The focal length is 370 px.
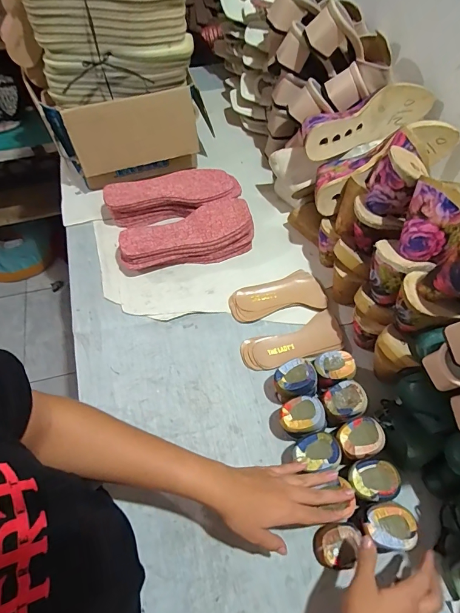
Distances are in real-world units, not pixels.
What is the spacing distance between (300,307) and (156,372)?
270mm

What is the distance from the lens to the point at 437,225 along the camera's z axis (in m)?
0.428

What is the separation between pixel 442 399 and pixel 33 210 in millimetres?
1489

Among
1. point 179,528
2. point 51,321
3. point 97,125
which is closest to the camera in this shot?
point 179,528

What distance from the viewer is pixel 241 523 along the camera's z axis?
15.20 inches

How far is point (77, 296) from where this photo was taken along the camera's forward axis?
25.11 inches

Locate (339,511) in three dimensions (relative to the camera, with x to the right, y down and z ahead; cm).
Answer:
(13.0, 24.4, 43.5)

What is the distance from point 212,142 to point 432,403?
74.7cm

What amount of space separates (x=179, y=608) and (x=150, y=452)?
0.739 feet

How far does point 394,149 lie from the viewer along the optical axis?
458 mm

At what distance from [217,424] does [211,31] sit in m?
1.231

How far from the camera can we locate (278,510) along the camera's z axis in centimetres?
39.9

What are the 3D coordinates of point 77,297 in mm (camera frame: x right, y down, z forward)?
(-266, -15, 637)

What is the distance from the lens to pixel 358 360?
600mm

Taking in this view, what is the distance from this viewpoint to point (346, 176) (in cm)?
58.2

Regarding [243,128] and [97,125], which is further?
[243,128]

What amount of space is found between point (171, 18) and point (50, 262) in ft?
3.960

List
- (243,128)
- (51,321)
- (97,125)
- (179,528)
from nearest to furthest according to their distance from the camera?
(179,528) → (97,125) → (243,128) → (51,321)

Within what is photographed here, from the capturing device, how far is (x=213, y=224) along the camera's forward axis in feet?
2.168

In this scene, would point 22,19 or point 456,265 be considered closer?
point 456,265

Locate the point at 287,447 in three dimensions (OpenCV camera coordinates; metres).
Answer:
(0.085, 0.207, 0.537)

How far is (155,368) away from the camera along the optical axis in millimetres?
592

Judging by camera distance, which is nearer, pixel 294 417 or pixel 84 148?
pixel 294 417
